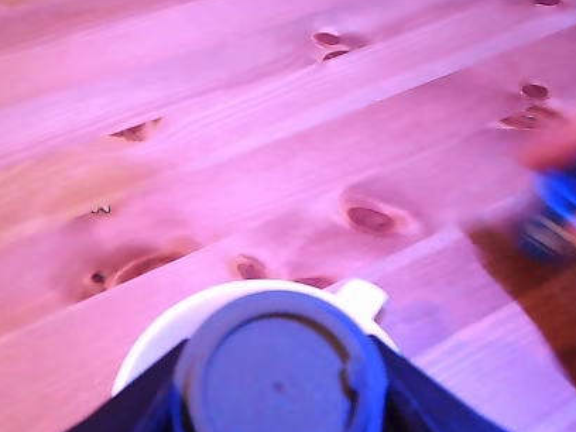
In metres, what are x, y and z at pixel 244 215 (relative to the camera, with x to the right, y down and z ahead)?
(-0.022, 0.000, 0.317)

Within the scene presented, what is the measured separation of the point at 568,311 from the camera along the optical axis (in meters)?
0.296

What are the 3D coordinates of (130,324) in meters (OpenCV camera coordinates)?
(-0.068, 0.047, 0.273)

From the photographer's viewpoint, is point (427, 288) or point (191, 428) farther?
point (427, 288)

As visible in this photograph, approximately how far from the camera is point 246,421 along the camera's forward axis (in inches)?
3.86

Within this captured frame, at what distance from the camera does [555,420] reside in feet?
0.857

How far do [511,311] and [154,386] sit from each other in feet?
0.740

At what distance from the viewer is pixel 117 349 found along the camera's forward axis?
265mm

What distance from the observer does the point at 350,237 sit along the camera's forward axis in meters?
0.313

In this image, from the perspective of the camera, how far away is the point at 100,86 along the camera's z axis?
372 millimetres

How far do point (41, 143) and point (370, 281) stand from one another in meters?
0.190

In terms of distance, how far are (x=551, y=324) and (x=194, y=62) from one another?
0.248 meters

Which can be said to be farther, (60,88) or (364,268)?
(60,88)

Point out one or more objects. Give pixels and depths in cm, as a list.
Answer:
- coffee capsule [278,381]: 10.2 cm

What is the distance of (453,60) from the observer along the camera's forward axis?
0.413 metres

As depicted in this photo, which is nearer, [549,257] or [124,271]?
[124,271]

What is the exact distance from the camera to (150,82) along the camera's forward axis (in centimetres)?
37.8
